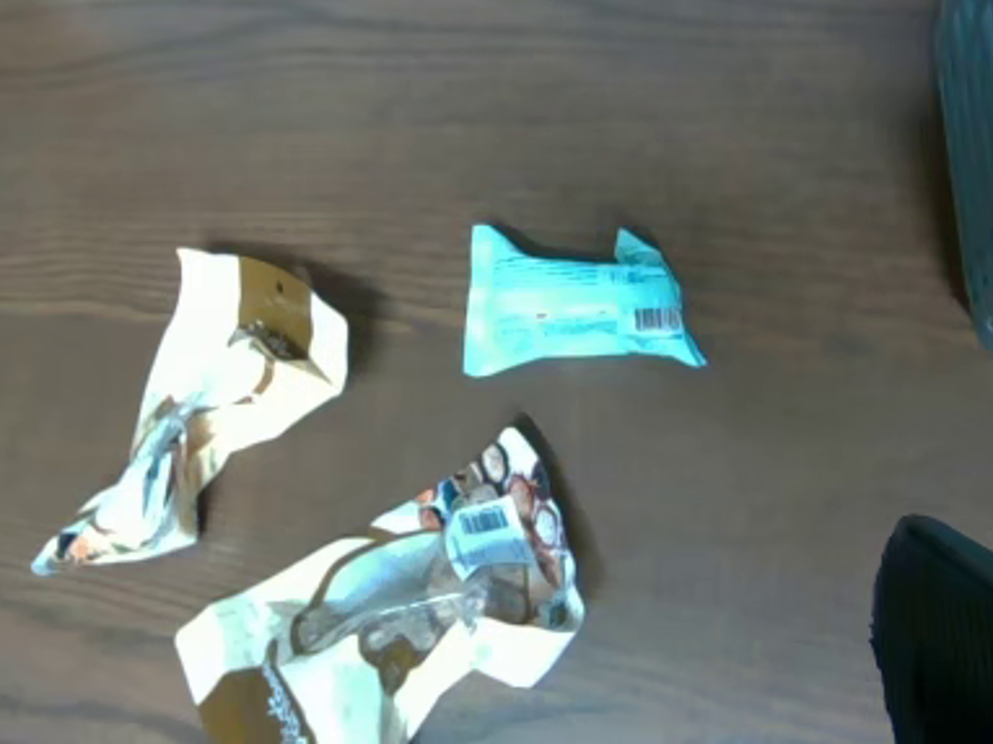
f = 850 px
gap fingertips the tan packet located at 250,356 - 38.7 cm
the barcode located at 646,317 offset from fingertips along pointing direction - 30.5 cm
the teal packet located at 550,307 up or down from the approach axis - down
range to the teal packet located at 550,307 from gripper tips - 36.0 cm
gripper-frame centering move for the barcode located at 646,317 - 13.8 cm right and 13.4 cm down
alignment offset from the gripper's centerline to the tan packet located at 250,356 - 7.0 cm left and 17.7 cm down
